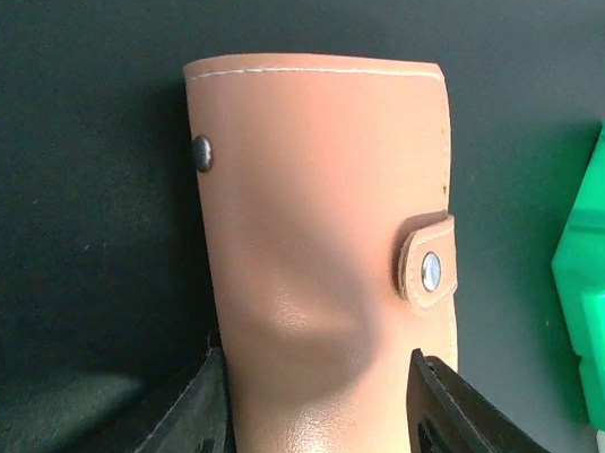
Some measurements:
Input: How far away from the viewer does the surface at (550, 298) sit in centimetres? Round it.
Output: 26 cm
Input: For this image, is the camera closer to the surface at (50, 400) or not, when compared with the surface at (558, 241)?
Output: Yes
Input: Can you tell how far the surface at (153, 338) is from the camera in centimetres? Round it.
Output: 9 cm
